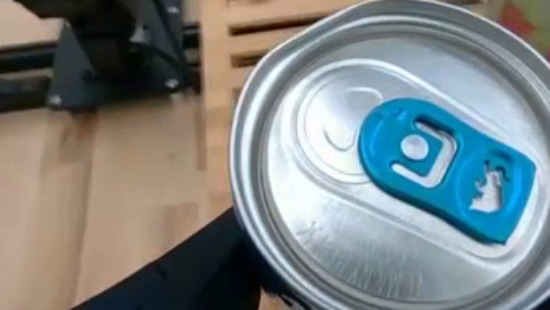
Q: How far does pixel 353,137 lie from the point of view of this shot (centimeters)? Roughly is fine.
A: 8 centimeters.
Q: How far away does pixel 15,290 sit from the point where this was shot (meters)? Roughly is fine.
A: 0.42 meters.
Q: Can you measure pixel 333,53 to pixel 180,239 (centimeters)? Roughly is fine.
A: 37 centimeters.
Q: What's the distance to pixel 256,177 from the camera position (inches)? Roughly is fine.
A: 3 inches.
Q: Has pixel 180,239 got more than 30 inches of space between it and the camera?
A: No.
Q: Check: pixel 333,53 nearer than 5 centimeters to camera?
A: No.
